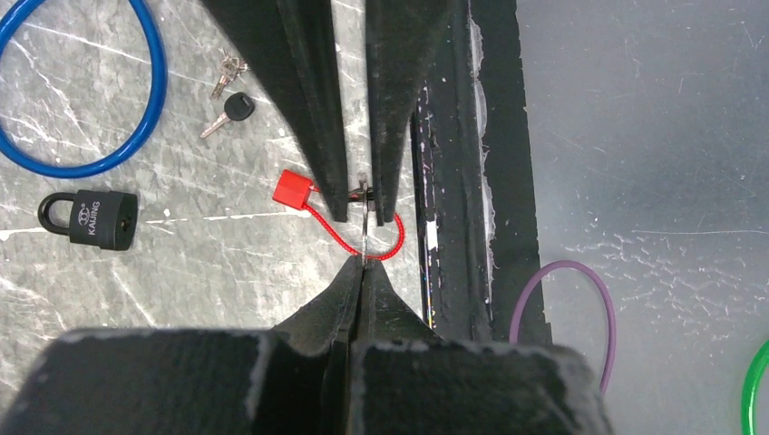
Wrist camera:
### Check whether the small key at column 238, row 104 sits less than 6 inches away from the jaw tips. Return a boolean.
false

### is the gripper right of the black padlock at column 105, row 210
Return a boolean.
true

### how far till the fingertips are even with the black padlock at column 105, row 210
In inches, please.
approximately 6.1 inches

